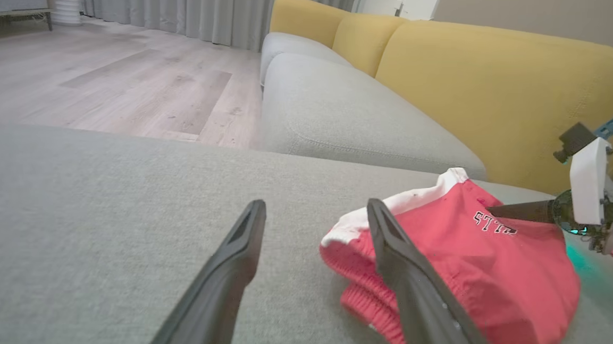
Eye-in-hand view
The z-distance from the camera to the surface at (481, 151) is 0.743 m.
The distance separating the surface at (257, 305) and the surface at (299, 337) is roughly 0.032 m.
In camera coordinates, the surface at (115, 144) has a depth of 0.299 m.
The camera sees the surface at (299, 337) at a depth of 0.149 m.
